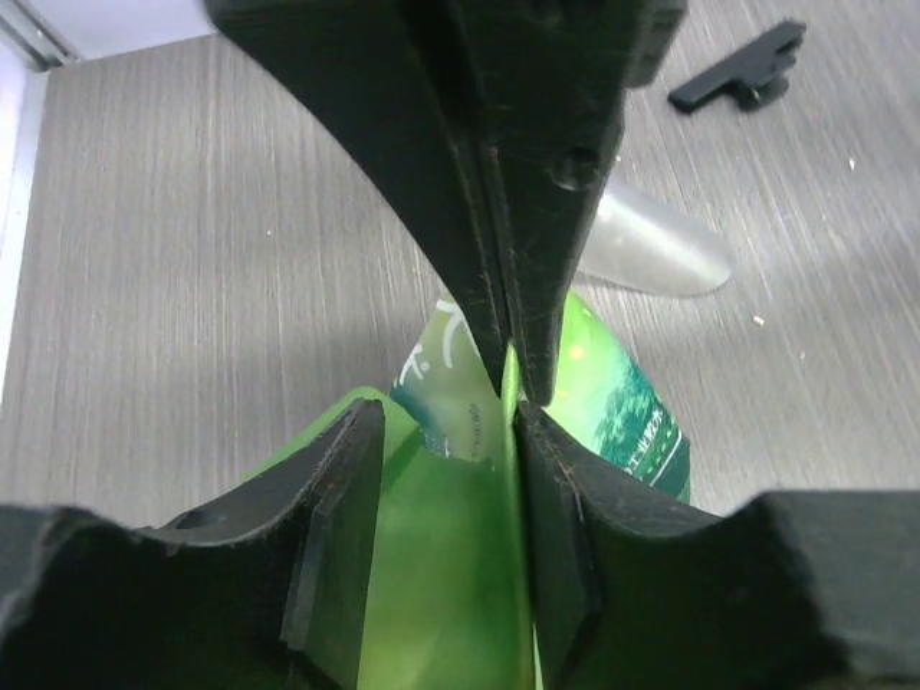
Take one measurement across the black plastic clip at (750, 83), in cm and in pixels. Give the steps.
Real size ≈ 4.1 cm
Endpoints: (731, 53), (764, 104)
Size in pixels = √((764 − 731)² + (104 − 53)²) = 61 px
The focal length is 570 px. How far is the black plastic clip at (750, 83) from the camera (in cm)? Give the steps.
Distance from the camera = focal length × real size ÷ size in pixels = 570 × 4.1 ÷ 61 = 38.3 cm
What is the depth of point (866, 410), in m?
0.31
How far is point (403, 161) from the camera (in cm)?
9.2
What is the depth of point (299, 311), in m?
0.37
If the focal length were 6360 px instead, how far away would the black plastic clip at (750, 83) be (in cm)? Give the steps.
Distance from the camera = focal length × real size ÷ size in pixels = 6360 × 4.1 ÷ 61 = 427.5 cm
